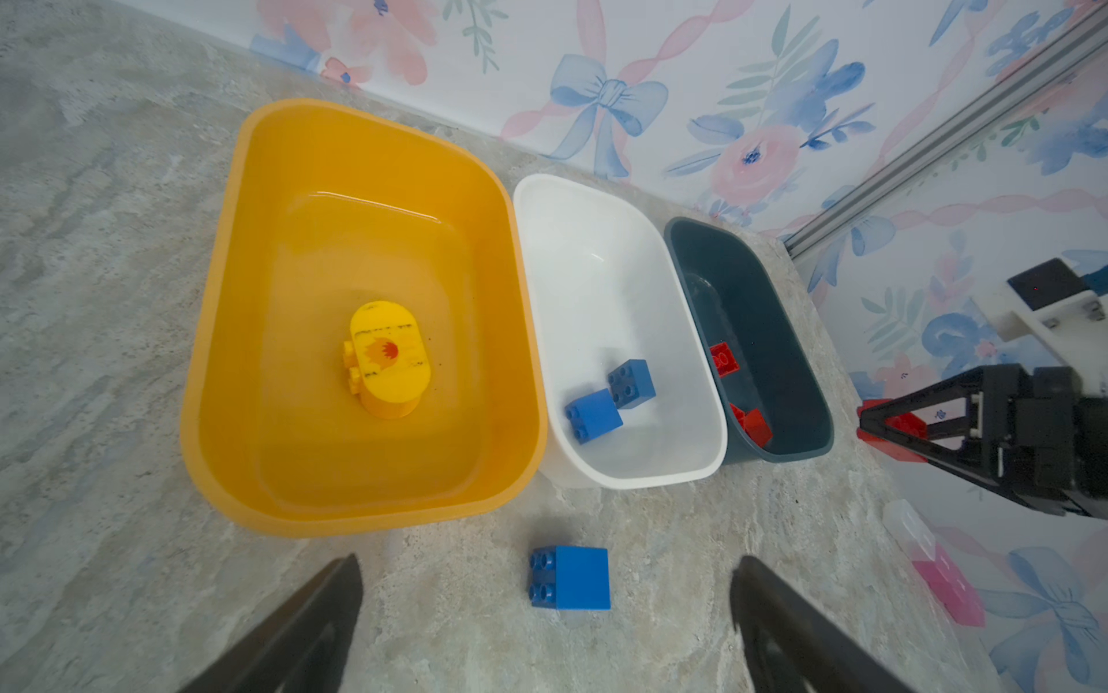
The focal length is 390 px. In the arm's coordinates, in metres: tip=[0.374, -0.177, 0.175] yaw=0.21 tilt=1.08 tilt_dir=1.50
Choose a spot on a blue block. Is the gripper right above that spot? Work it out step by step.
Blue block: at (567, 569)
Where the gripper would land: (409, 597)
Offset right in the image ≈ 0.084 m
Offset up in the image ≈ 0.013 m
Image right, in the arm's axes = (cos(yaw), sin(yaw)) = (cos(0.21), sin(0.21)) = (0.978, 0.208)
Image up, in the arm's axes = (-sin(yaw), cos(yaw)) = (-0.208, 0.978)
Move = offset right × image right + offset up × image up = 0.084 × (0.978, 0.208) + 0.013 × (-0.208, 0.978) = (0.079, 0.030) m
Goal = tip + move = (0.374, -0.177) + (0.079, 0.030) = (0.453, -0.147) m
Distance to move = √(0.079² + 0.030²) = 0.085 m
Lined up (within 0.02 m)? 0.085 ≥ 0.02, so no
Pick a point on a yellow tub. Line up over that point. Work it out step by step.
Yellow tub: at (367, 212)
Where the gripper would land: (409, 597)
Offset right in the image ≈ -0.074 m
Offset up in the image ≈ 0.240 m
Image right, in the arm's axes = (cos(yaw), sin(yaw)) = (cos(0.21), sin(0.21)) = (0.978, 0.208)
Image up, in the arm's axes = (-sin(yaw), cos(yaw)) = (-0.208, 0.978)
Move = offset right × image right + offset up × image up = -0.074 × (0.978, 0.208) + 0.240 × (-0.208, 0.978) = (-0.122, 0.219) m
Goal = tip + move = (0.374, -0.177) + (-0.122, 0.219) = (0.252, 0.042) m
Distance to move = √((-0.122)² + 0.219²) = 0.251 m
Lined up before the move (within 0.02 m)? 0.251 ≥ 0.02, so no
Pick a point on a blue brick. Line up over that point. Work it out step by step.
Blue brick: at (594, 417)
Where the gripper would land: (409, 597)
Offset right in the image ≈ 0.119 m
Offset up in the image ≈ 0.114 m
Image right, in the arm's axes = (cos(yaw), sin(yaw)) = (cos(0.21), sin(0.21)) = (0.978, 0.208)
Image up, in the arm's axes = (-sin(yaw), cos(yaw)) = (-0.208, 0.978)
Move = offset right × image right + offset up × image up = 0.119 × (0.978, 0.208) + 0.114 × (-0.208, 0.978) = (0.093, 0.136) m
Goal = tip + move = (0.374, -0.177) + (0.093, 0.136) = (0.467, -0.041) m
Distance to move = √(0.093² + 0.136²) = 0.165 m
Lined up before the move (within 0.02 m)? 0.165 ≥ 0.02, so no
